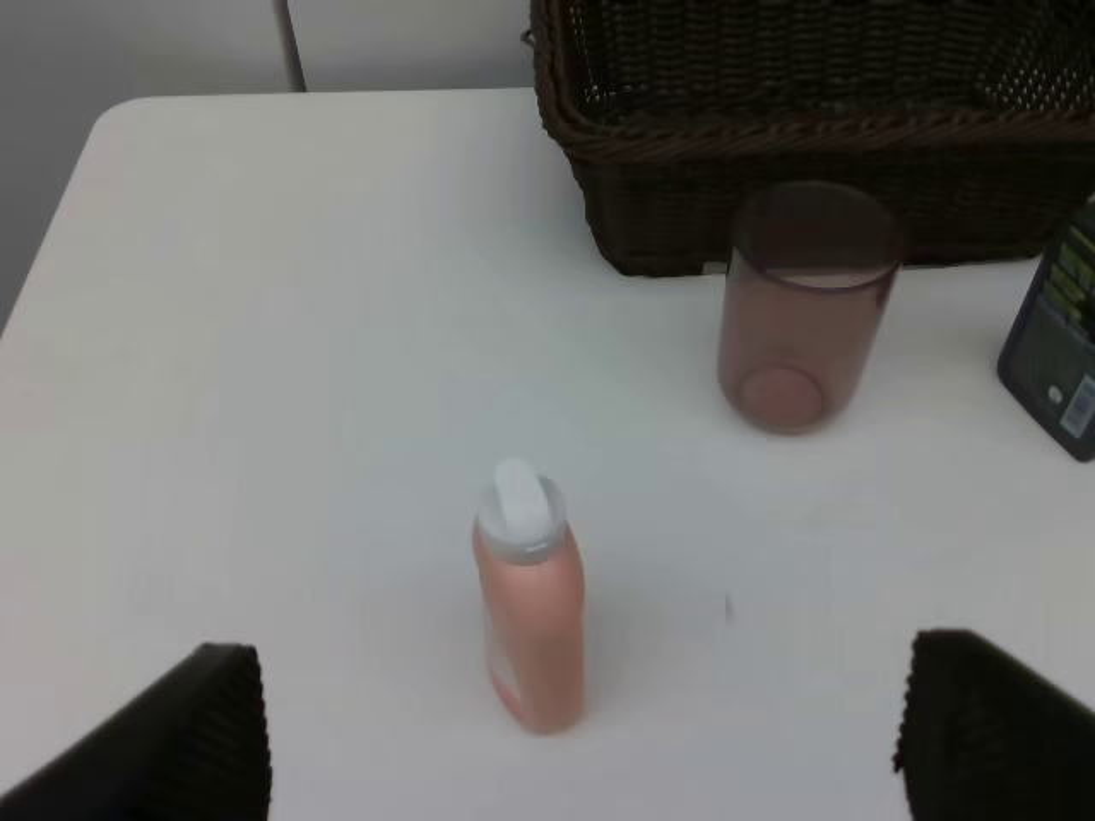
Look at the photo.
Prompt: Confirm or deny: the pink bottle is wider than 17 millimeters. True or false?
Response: true

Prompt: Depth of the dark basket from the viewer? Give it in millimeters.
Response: 456

